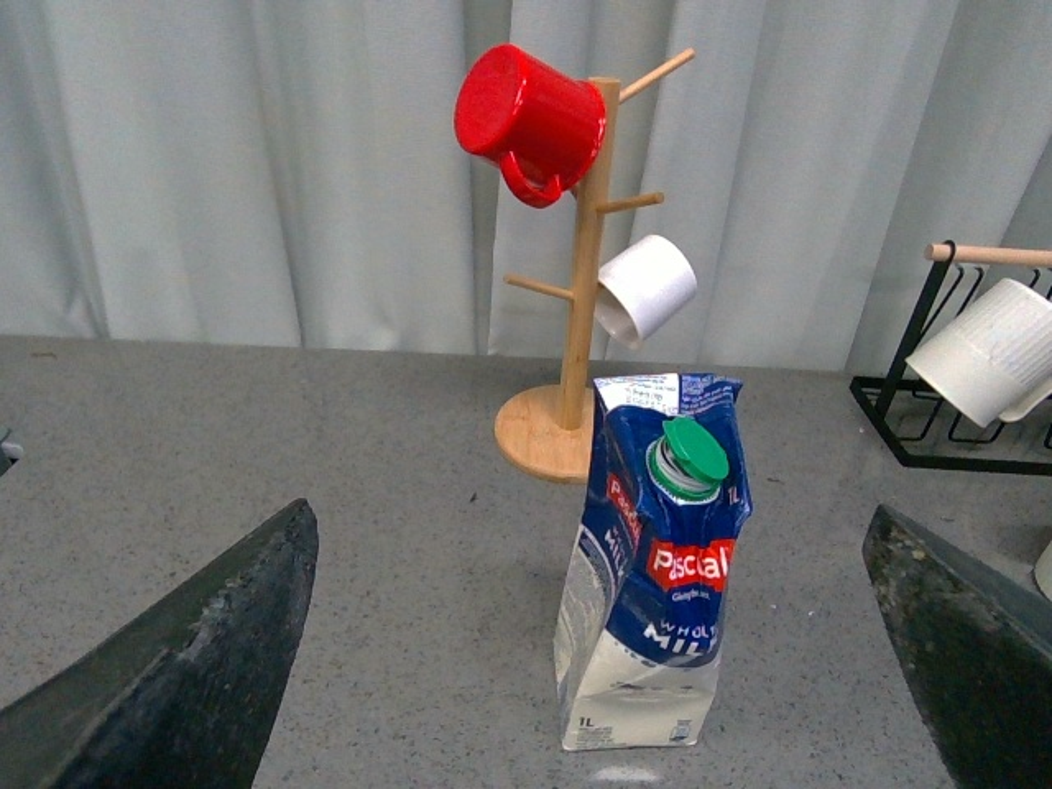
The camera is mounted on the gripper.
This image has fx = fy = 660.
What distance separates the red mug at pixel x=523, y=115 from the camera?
0.374 metres

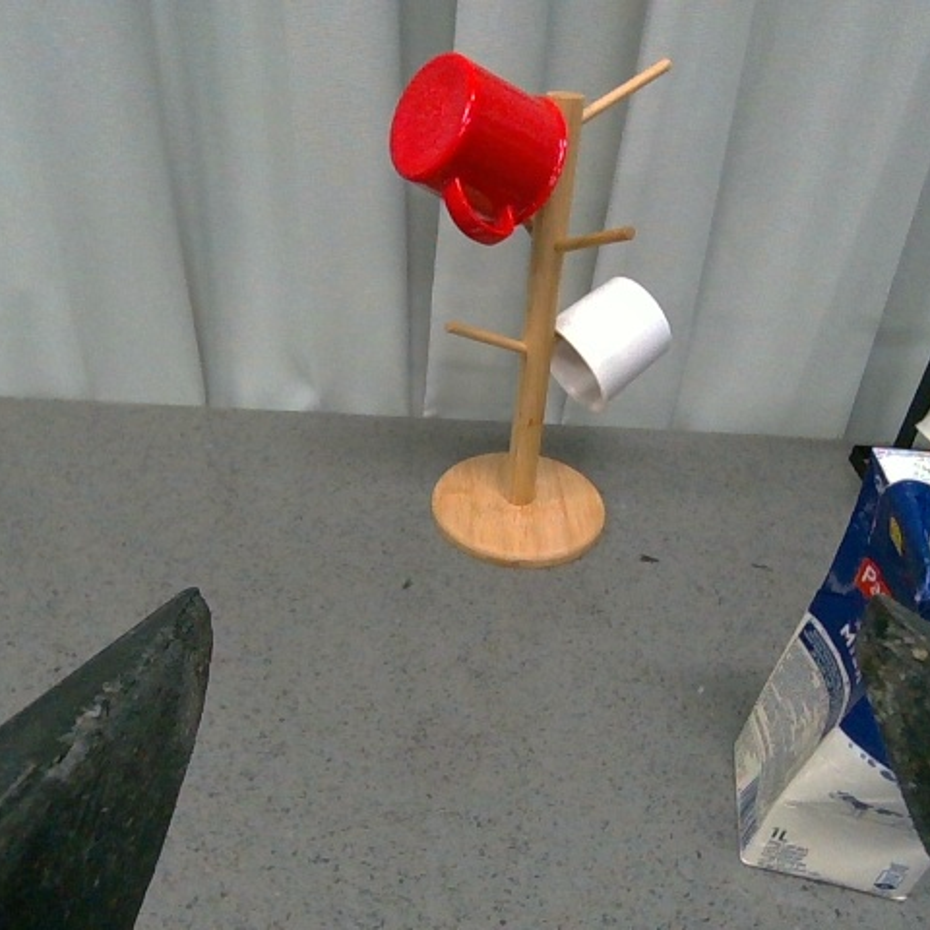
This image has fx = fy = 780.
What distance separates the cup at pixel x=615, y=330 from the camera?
0.504 metres

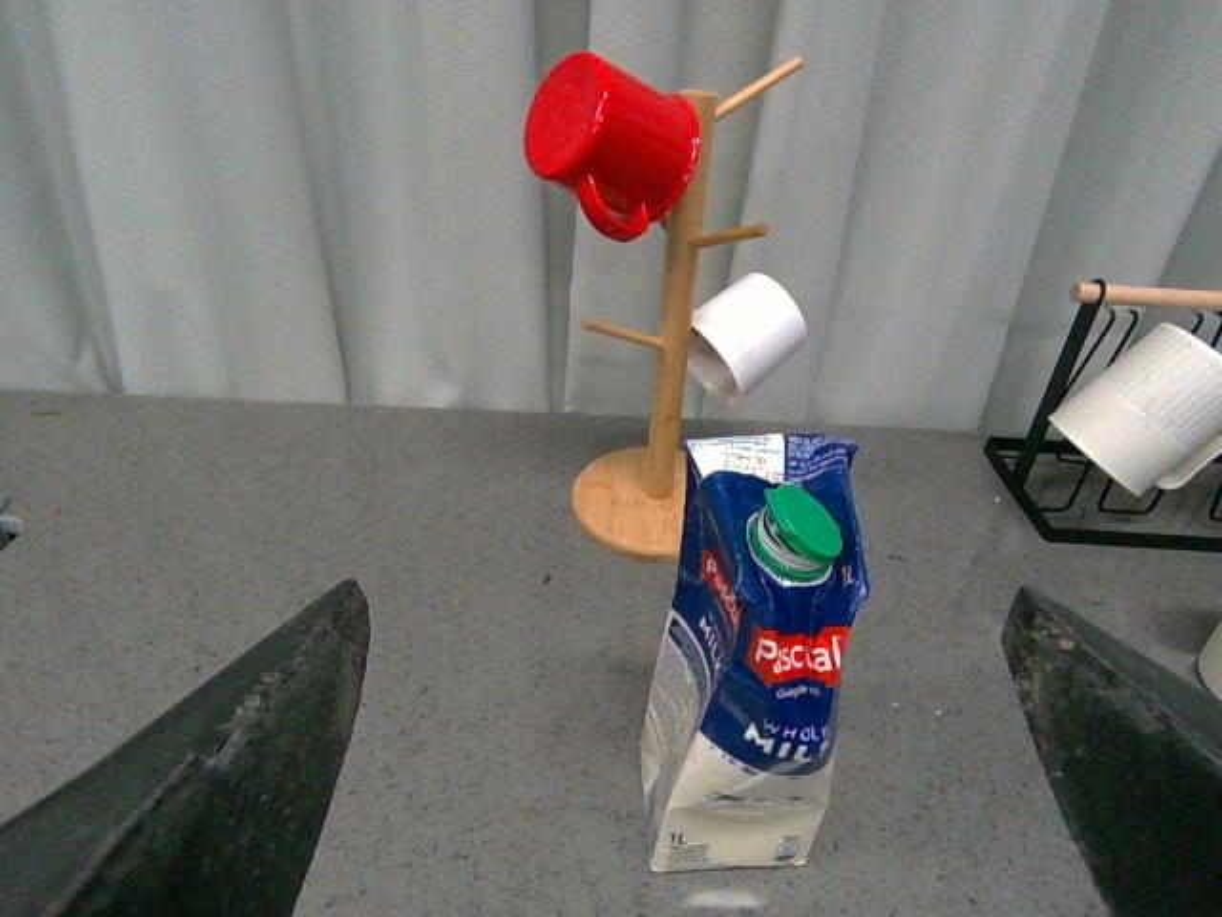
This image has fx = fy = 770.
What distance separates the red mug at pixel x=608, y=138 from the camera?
0.376 metres

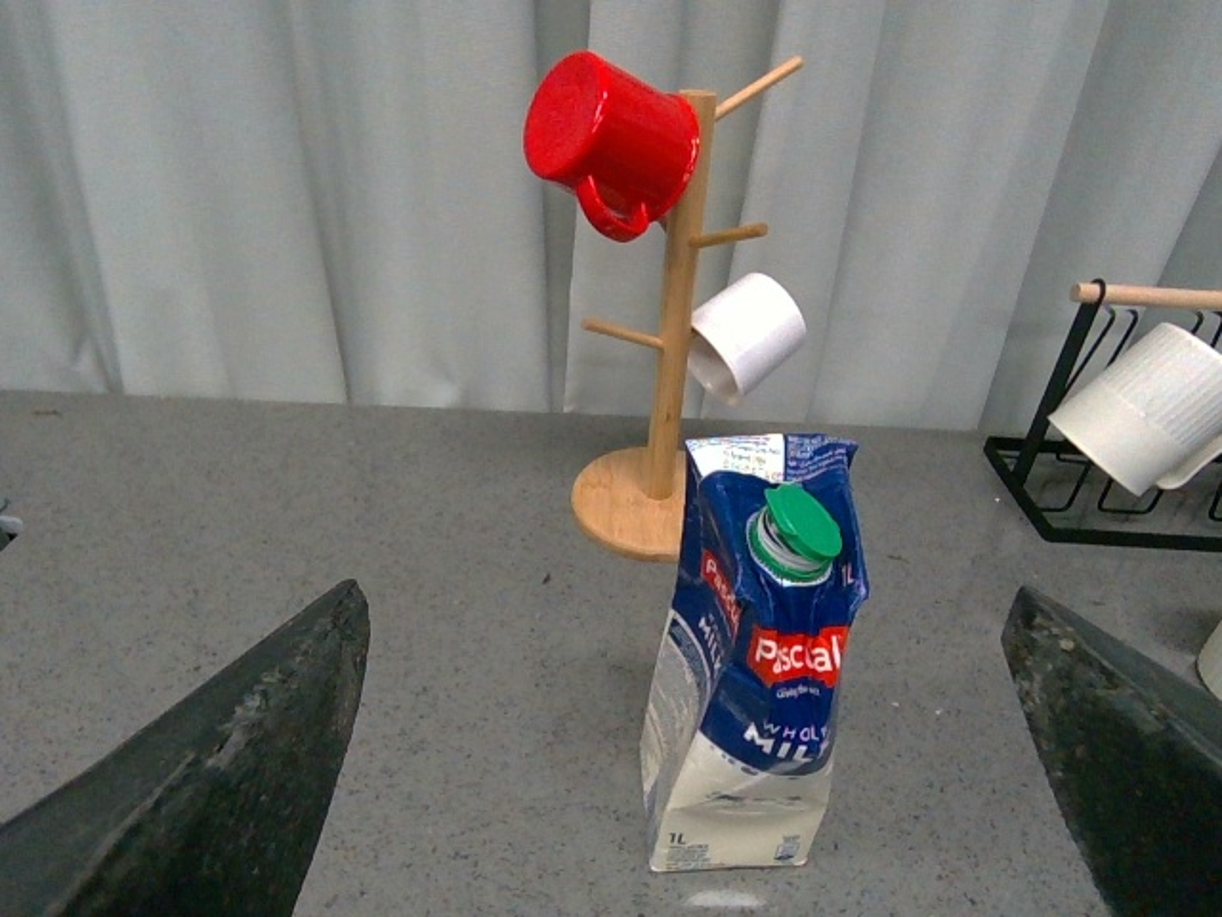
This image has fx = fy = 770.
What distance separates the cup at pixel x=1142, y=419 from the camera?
0.509 metres

